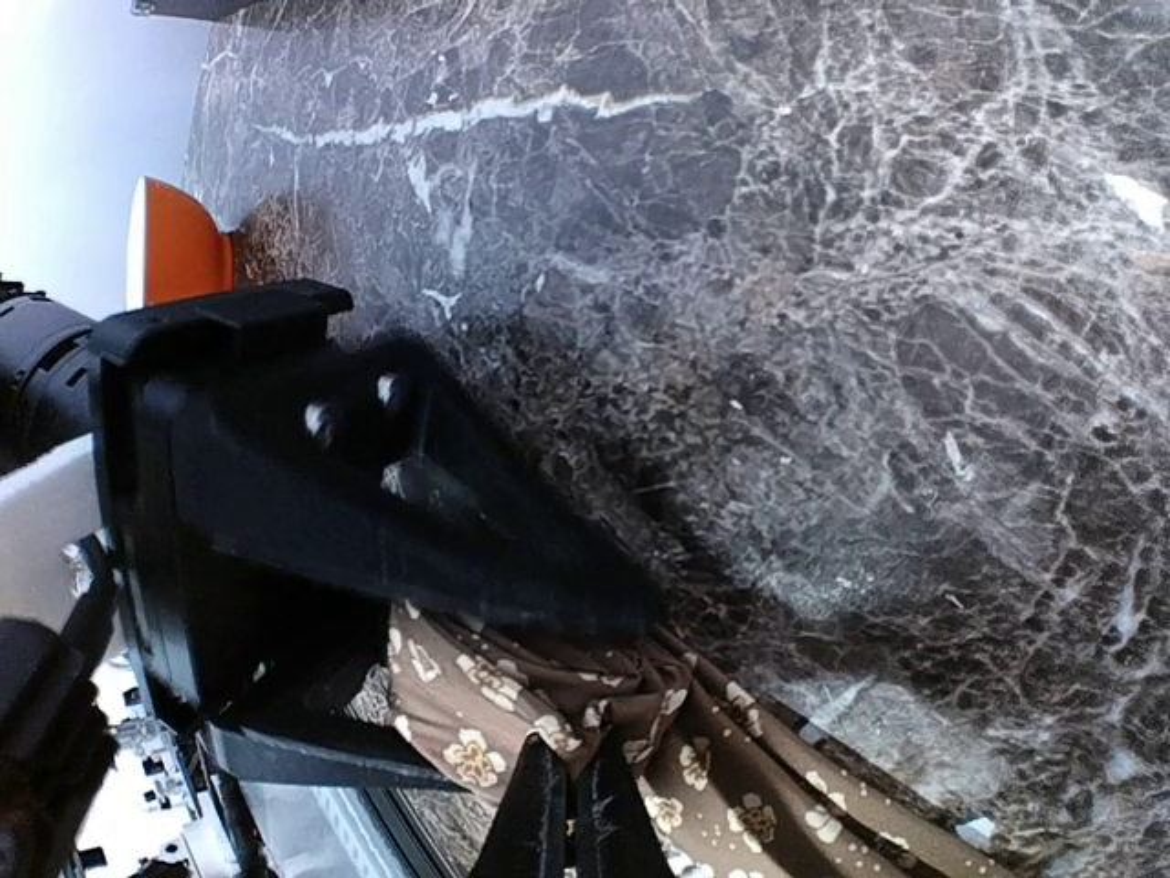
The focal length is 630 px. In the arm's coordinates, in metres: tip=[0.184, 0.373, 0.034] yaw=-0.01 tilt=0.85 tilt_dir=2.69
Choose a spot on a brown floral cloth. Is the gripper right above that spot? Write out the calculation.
Brown floral cloth: at (754, 803)
Spot straight below the gripper: (662, 705)
Offset right in the picture: about 0.026 m
Offset up in the picture: about -0.006 m
Picture right, in the arm's axes = (cos(yaw), sin(yaw)) = (cos(-0.01), sin(-0.01)) = (1.000, -0.010)
Picture up, in the arm's axes = (-sin(yaw), cos(yaw)) = (0.010, 1.000)
Move = offset right * picture right + offset up * picture up = 0.026 * (1.000, -0.010) + (-0.006) * (0.010, 1.000) = (0.026, -0.006) m
Goal = tip + move = (0.184, 0.373) + (0.026, -0.006) = (0.210, 0.367) m
Distance to move = sqrt(0.026^2 + (-0.006)^2) = 0.027 m
Lined up (within 0.02 m)? 0.027 >= 0.02, so no
